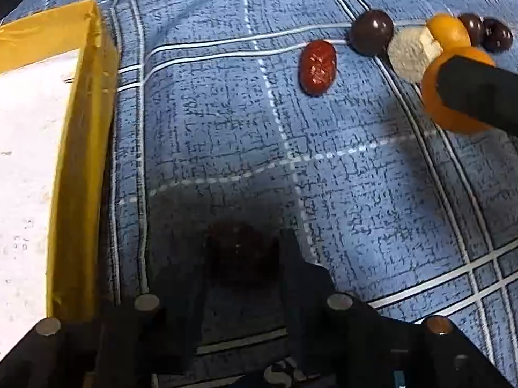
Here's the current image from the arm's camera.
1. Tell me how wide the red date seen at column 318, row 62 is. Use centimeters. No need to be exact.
I'd say 2cm.
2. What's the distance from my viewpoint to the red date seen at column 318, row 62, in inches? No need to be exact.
The depth is 6in.
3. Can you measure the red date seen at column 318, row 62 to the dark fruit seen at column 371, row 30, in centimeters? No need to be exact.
approx 4cm
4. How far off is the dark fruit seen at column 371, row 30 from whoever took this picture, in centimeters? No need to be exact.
The camera is 16cm from the dark fruit seen at column 371, row 30.
